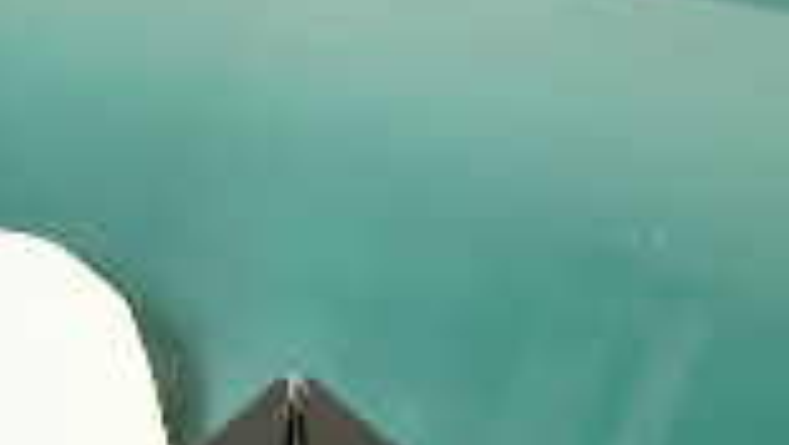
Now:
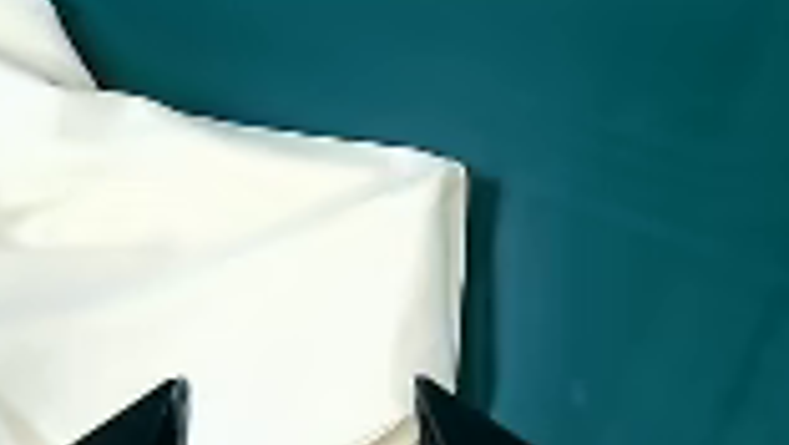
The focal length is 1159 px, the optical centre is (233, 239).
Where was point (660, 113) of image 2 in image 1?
[399, 360]
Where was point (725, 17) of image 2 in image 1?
[444, 290]
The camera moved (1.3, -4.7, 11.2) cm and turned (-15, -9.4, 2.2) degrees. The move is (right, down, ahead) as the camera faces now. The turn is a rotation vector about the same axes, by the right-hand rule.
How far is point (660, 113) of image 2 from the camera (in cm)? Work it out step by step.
Same point in image 1: (399, 360)
Lens distortion: small
Without the rotation = (399, 360) rotated by (15, 9.4, -2.2) degrees = (602, 42)
Shift in y = 42 - 113 = -71 px
Pixels from centre = 42 - 239 = -197 px
Depth = (focal length * move down - pixels from centre * move ahead) / shift = (1159 * (-4.7) - (-197) * 11.2) / (-71) = (-5447.3 - (-2206.4)) / (-71) = -3240.9 / (-71) = 45.6 cm
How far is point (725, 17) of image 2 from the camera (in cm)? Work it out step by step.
Same point in image 1: (444, 290)
Lens distortion: small
Without the rotation = (444, 290) rotated by (15, 9.4, -2.2) degrees = (653, -36)
Shift in x = 653 - 725 = -72 px
Pixels from centre = 653 - 233 = 420 px
Depth = (focal length * move right - pixels from centre * move ahead) / shift = (1159 * 1.3 - 420 * 11.2) / (-72) = (1506.7 - 4704) / (-72) = -3197.3 / (-72) = 44.4 cm
